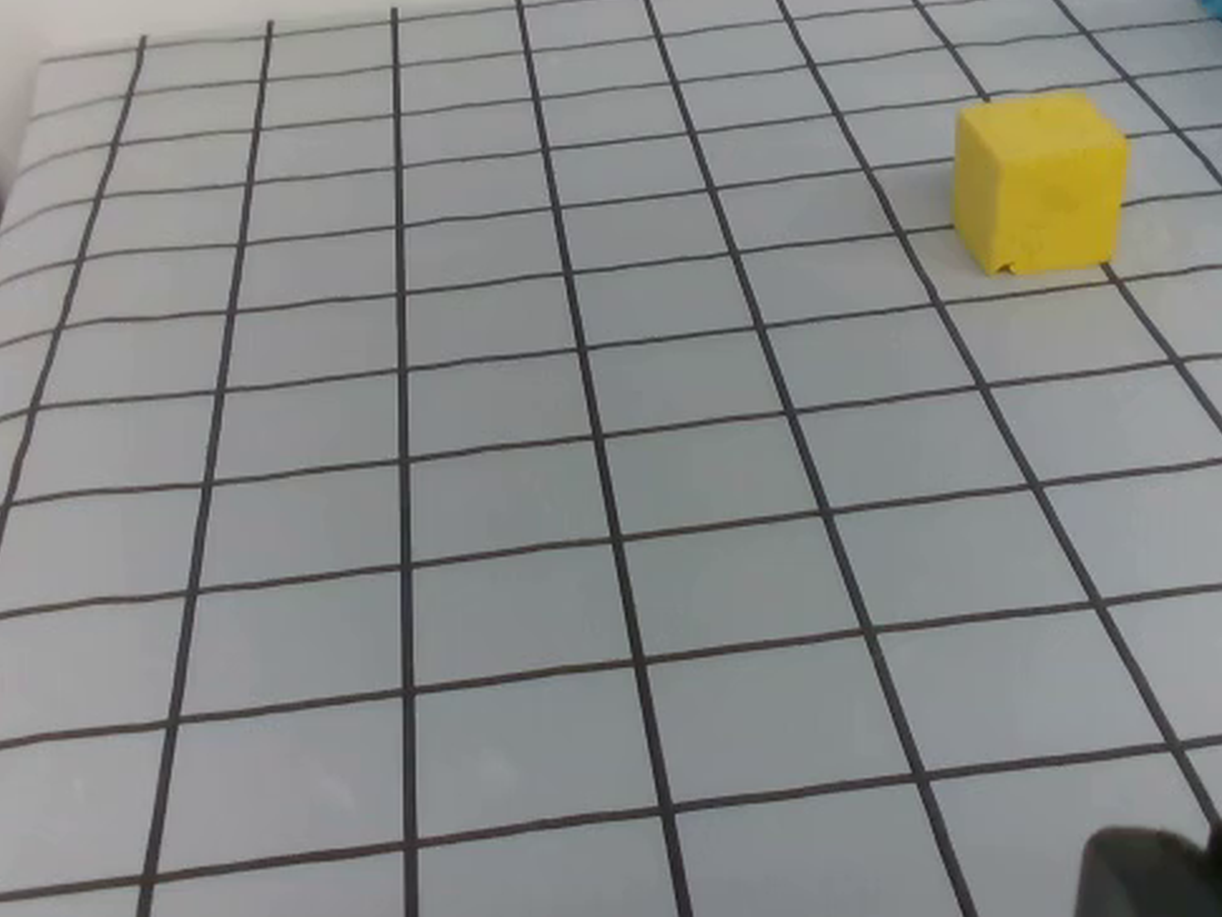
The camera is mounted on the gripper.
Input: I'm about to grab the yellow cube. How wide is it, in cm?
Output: 4.5 cm
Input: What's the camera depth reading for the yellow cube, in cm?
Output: 41.0 cm
